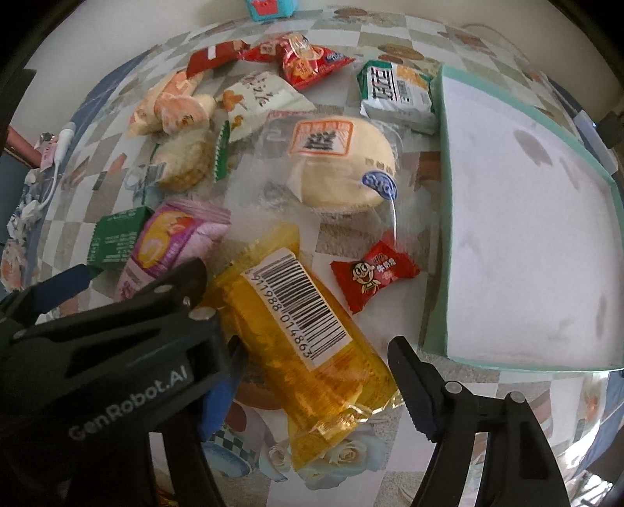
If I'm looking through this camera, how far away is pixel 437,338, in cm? 10.0 cm
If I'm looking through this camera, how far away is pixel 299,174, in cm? 10.5 cm
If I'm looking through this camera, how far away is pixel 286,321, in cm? 8.6 cm
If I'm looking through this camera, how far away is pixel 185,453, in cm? 4.1 cm
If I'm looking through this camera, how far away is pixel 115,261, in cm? 12.0 cm
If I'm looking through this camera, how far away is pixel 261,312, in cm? 8.7 cm
